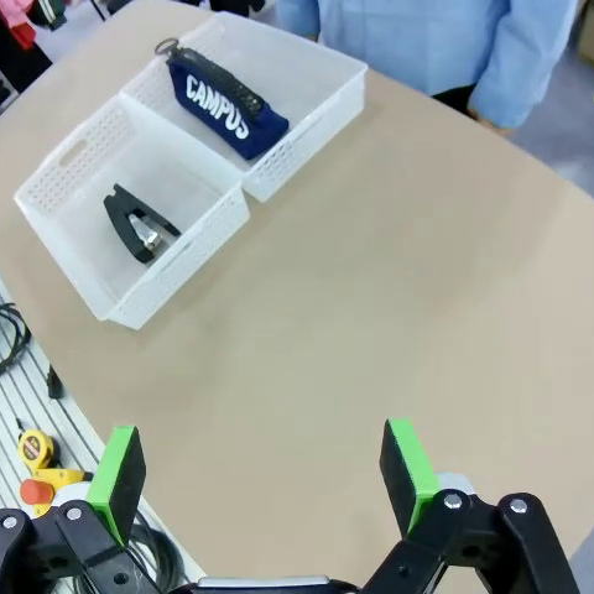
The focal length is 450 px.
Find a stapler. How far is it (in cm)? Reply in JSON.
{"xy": [129, 213], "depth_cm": 55.1}
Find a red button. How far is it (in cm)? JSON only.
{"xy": [36, 491], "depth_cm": 52.2}
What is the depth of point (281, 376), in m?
0.452
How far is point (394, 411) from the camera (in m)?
0.408
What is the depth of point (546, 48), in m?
0.415
